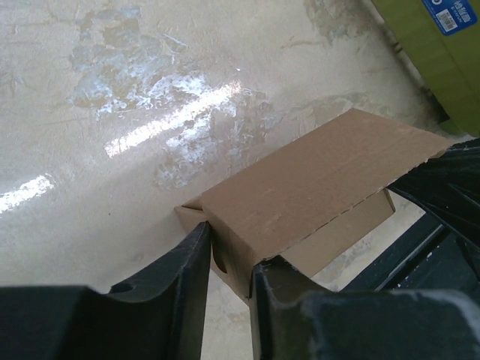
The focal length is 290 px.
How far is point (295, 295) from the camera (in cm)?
6.7
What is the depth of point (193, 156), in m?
0.241
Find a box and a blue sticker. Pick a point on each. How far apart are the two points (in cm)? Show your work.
Box: at (312, 196), depth ~ 12.2 cm
Blue sticker: at (454, 15), depth ~ 23.7 cm
Gap in the image plane ~ 20.2 cm
Depth gap = 23.7 - 12.2 = 11.5 cm
Total distance = sqrt(gap in the image plane**2 + depth gap**2) = sqrt(20.2**2 + 11.5**2) = 23.2 cm
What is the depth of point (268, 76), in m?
0.265
